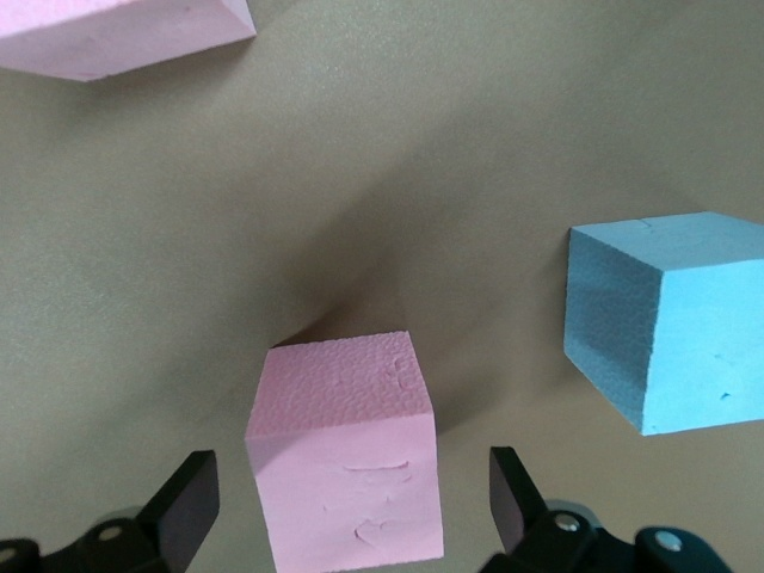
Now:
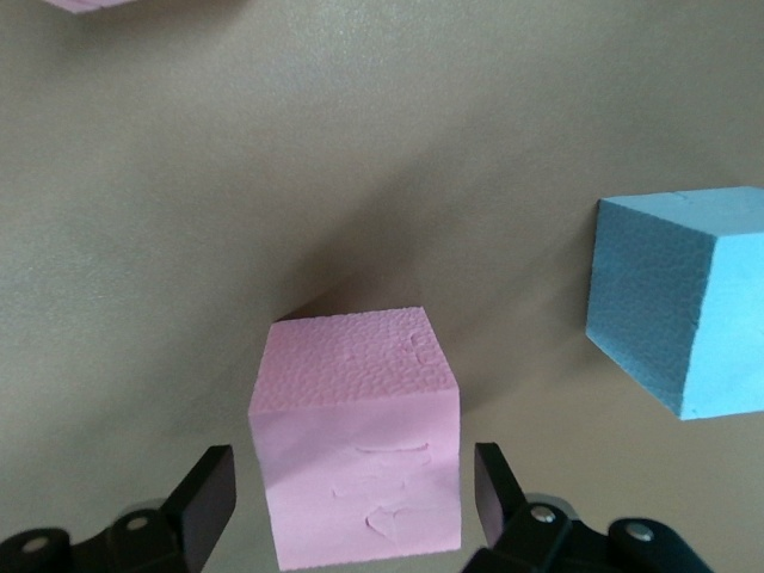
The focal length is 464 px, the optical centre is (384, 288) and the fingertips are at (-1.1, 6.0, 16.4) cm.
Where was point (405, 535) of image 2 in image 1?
[391, 545]
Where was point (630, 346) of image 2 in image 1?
[600, 366]
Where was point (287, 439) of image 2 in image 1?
[280, 460]
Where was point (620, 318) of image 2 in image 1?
[590, 339]
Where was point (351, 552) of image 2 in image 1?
[342, 561]
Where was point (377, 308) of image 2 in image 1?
[366, 333]
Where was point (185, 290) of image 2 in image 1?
[189, 321]
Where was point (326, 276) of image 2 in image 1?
[318, 304]
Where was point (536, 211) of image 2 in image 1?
[511, 240]
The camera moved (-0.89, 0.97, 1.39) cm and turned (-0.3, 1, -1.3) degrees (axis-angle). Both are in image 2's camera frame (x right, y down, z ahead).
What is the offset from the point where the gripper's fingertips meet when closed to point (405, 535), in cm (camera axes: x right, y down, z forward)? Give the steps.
Match in image 1: (391, 545)
Lens distortion: small
Corrected for the turn = (391, 545) rotated by (0.3, -1, 1.3) degrees = (377, 542)
Shift in x = 377 - 405 = -28 px
Pixels from centre = 377 - 384 = -7 px
Depth = (focal length * move right - pixels from centre * move ahead) / shift = (464 * (-0.89) - (-7) * 1.39) / (-28) = (-412.96 - (-9.73)) / (-28) = -403.23 / (-28) = 14.4 cm
Right of the camera = (x - centre x) * depth / focal length = (405 - 384) * 14.4 / 464 = 0.7 cm
Down from the camera = (y - centre y) * depth / focal length = (535 - 288) * 14.4 / 464 = 7.7 cm
From the fingertips = (right, down, depth) - fingertips = (0.7, 7.7, 14.4) - (-1.1, 6.0, 16.4) = (1.8, 1.7, -2.0) cm
Would closing now pinch that exact spot? maybe
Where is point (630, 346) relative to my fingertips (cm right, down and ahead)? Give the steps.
Match in image 1: (600, 366)
Lens distortion: small
Corrected for the turn = (600, 366) rotated by (0.3, -1, 1.3) degrees = (588, 368)
Shift in x = 588 - 630 = -42 px
Pixels from centre = 588 - 384 = 204 px
Depth = (focal length * move right - pixels from centre * move ahead) / shift = (464 * (-0.89) - 204 * 1.39) / (-42) = (-412.96 - 283.56) / (-42) = -696.52 / (-42) = 16.6 cm
Right of the camera = (x - centre x) * depth / focal length = (630 - 384) * 16.6 / 464 = 8.8 cm
Down from the camera = (y - centre y) * depth / focal length = (346 - 288) * 16.6 / 464 = 2.1 cm
From the fingertips = (right, down, depth) - fingertips = (8.8, 2.1, 16.6) - (-1.1, 6.0, 16.4) = (9.9, -3.9, 0.2) cm
Would closing now pinch that exact spot? no
